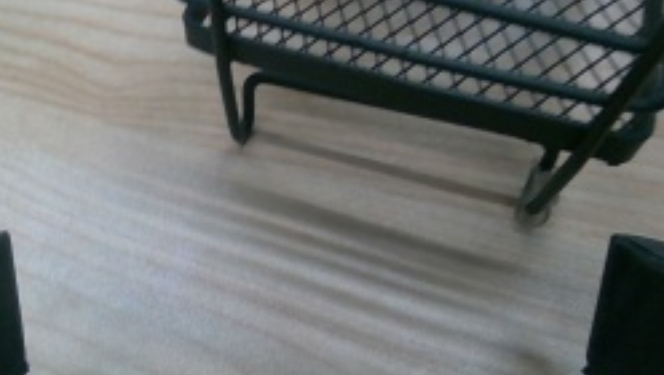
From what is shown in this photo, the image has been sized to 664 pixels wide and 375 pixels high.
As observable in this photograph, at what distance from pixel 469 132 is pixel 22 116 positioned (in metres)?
0.10

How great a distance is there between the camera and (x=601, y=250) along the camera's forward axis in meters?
0.12

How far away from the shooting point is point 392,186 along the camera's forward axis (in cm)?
12.8

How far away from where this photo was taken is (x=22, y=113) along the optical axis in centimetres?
13.3

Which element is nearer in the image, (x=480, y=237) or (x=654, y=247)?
(x=654, y=247)

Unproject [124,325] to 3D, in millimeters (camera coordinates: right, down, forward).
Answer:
(-40, 26, 106)

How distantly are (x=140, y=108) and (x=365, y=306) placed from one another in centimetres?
7.1

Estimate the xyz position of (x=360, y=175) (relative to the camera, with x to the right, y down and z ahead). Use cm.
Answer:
(0.6, -0.2, 12.8)

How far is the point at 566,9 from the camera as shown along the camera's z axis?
0.16 meters

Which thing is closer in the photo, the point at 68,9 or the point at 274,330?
the point at 274,330

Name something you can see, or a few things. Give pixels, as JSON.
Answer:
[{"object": "wire basket", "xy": [496, 14]}]

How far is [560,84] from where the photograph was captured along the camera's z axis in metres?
0.09

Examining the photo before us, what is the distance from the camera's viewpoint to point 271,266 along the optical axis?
115mm

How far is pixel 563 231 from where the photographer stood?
12.4 cm

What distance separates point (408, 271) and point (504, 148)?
0.04 m

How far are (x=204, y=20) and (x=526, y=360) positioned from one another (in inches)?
3.34

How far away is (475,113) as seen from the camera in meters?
0.10

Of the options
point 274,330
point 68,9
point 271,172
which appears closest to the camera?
point 274,330
